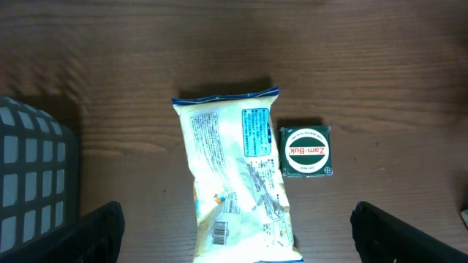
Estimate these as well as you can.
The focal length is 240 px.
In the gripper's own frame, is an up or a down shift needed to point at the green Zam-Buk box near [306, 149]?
down
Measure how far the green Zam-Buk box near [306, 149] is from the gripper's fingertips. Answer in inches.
8.7
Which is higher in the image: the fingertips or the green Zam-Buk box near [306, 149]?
the green Zam-Buk box near [306, 149]
